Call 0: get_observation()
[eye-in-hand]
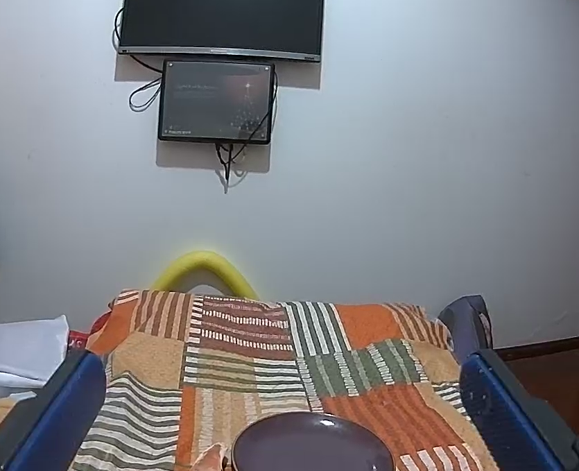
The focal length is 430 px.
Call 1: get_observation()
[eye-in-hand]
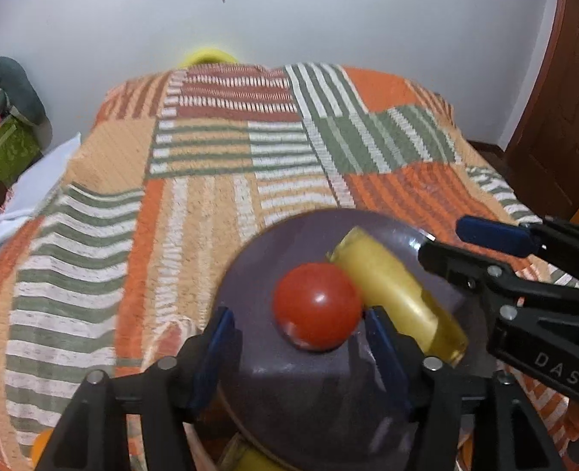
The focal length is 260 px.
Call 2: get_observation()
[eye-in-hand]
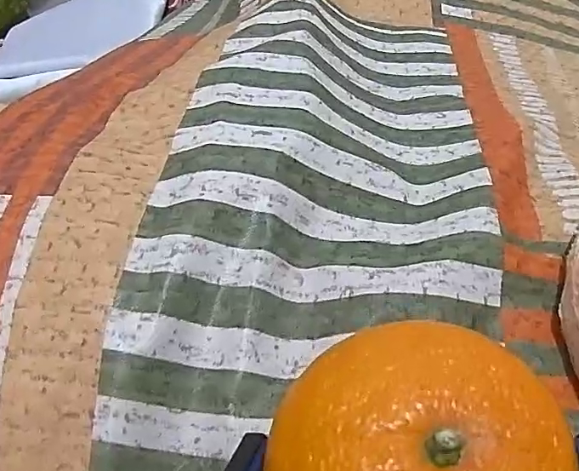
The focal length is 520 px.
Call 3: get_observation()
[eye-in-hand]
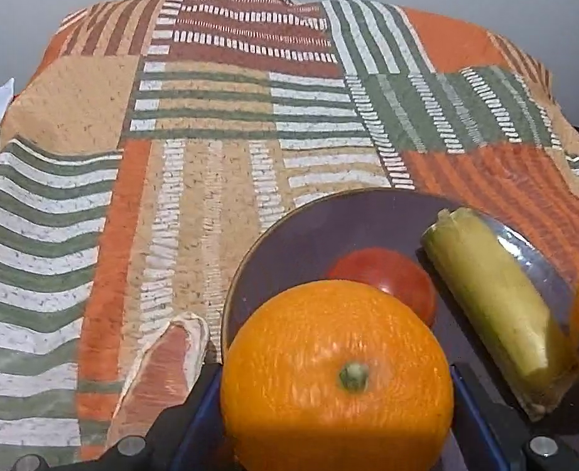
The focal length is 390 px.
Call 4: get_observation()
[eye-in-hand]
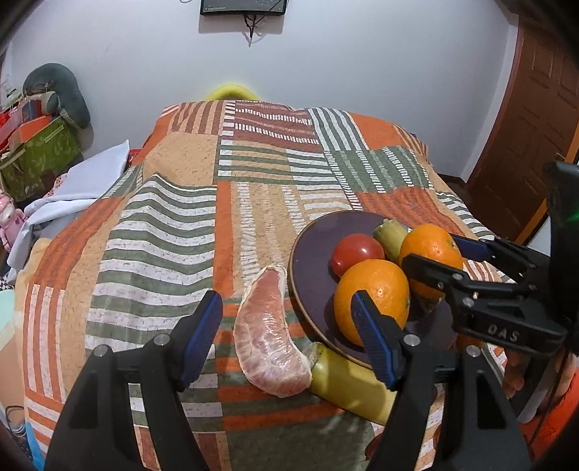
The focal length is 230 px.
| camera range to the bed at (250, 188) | 0.32 metres |
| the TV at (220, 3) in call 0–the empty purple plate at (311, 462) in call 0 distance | 1.41 metres |
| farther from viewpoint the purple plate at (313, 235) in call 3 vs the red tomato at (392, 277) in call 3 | The purple plate |
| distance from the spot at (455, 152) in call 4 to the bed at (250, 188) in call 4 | 2.05 metres |
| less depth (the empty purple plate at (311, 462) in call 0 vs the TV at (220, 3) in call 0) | The empty purple plate |
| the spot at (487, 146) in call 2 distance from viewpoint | 0.20 metres |
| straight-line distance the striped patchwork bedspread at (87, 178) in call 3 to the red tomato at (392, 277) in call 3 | 0.21 metres |
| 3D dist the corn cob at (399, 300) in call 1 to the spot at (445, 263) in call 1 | 0.04 metres |
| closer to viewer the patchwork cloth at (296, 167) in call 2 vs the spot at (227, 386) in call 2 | The spot at (227, 386) in call 2 |
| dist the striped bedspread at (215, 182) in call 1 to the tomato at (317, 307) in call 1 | 0.19 metres |
